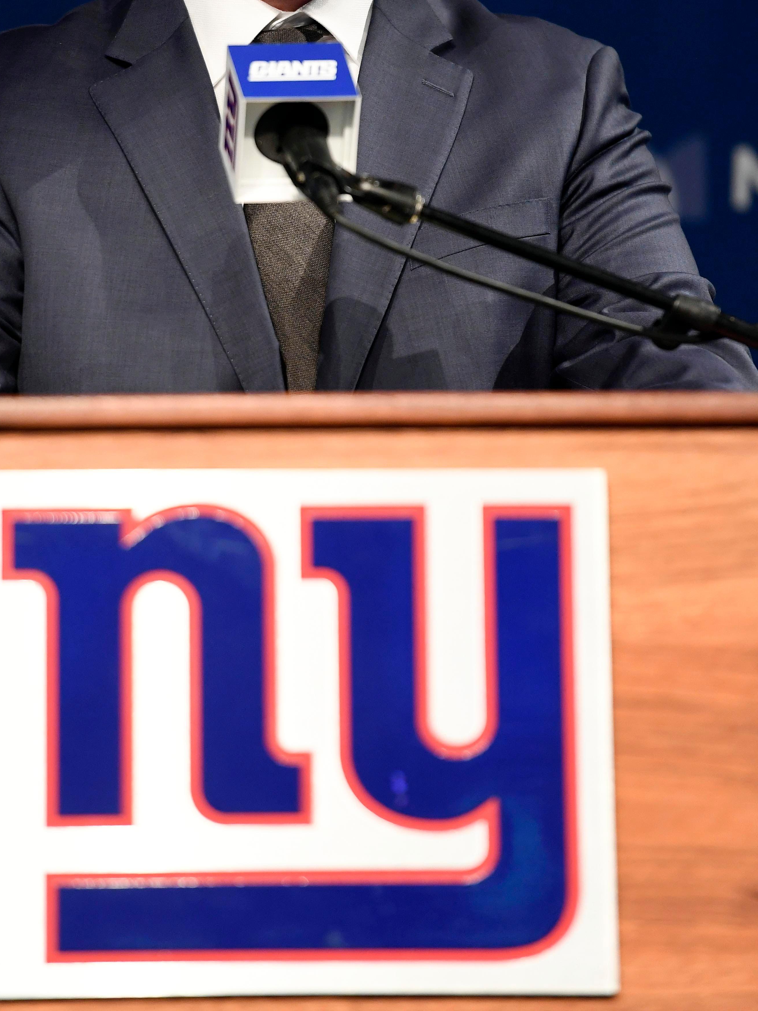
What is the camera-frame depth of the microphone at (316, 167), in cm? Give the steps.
Edge pixels: (268, 108), (404, 223)
True span parallel to the image plane ~ 9.5 cm
Span in the image = sqrt((404 - 268)**2 + (223 - 108)**2) = 178 px
Focal length ~ 9060 px
Distance from the camera = focal length * true span / span in the image = 9060 * 9.5 / 178 = 483.5 cm
